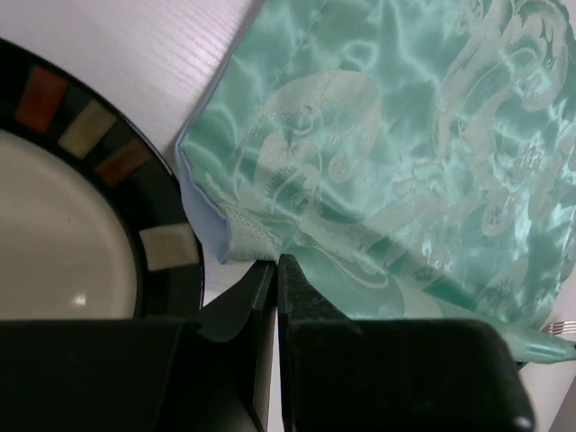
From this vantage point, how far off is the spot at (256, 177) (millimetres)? 212
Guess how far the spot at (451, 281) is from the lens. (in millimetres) 346
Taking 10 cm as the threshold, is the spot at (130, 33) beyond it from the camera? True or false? true
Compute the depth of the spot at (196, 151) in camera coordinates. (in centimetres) 19.0
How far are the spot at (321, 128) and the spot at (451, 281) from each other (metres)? 0.219
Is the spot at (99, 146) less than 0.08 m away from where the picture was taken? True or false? false
